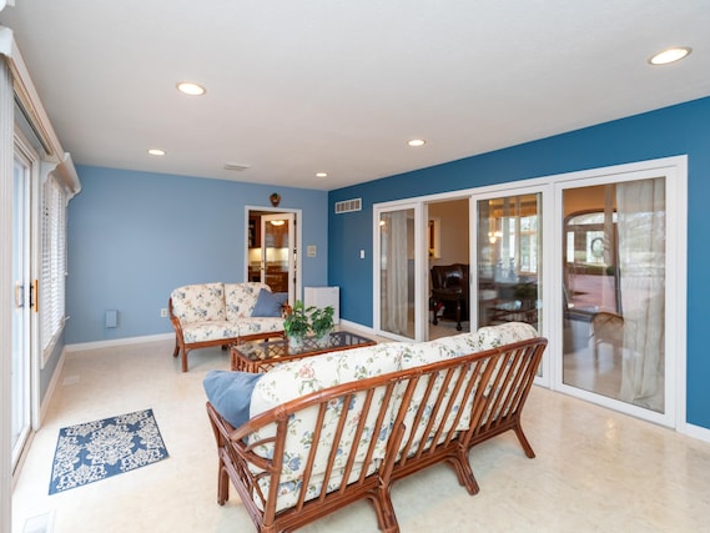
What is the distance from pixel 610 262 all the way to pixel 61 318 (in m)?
5.60

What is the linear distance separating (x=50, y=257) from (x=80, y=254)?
5.60ft

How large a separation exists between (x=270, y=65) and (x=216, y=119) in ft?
3.71

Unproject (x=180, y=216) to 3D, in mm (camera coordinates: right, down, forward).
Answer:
(-2568, -734, 5546)

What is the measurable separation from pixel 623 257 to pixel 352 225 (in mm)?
3972

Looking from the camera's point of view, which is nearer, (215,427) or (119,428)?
(215,427)

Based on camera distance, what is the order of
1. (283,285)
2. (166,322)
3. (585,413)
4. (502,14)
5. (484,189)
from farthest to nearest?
1. (283,285)
2. (166,322)
3. (484,189)
4. (585,413)
5. (502,14)

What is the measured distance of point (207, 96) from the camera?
2.67 metres

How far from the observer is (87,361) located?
4408mm

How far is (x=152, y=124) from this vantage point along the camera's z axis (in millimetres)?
3268

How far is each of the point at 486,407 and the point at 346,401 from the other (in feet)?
3.50

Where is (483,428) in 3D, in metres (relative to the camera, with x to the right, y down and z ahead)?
(0.77, 0.97, 2.26)

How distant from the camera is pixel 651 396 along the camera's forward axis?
299 centimetres

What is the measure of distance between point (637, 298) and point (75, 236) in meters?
6.22

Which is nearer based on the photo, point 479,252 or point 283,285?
point 479,252

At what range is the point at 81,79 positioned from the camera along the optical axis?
7.88 ft

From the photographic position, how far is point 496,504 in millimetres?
1974

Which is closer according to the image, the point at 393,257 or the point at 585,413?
the point at 585,413

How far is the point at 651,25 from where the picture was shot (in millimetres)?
1826

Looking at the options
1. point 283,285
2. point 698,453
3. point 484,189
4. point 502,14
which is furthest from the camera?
point 283,285

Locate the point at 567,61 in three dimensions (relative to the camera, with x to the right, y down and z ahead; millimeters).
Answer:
(1220, -1178, 2176)

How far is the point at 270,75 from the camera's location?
234cm

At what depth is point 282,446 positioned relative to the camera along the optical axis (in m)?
1.32
